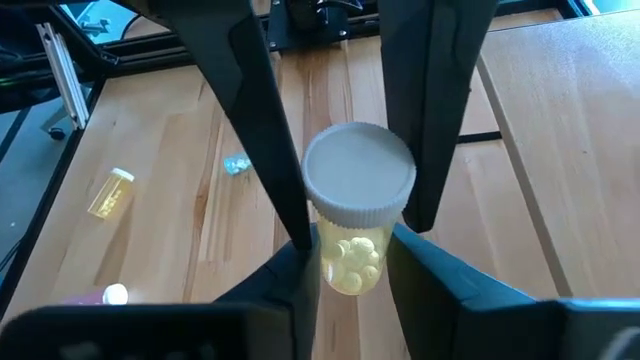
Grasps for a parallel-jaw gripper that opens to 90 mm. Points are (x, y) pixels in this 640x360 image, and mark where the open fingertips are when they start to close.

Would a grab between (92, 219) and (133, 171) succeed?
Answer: Yes

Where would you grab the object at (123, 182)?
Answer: [[89, 224], [133, 166]]

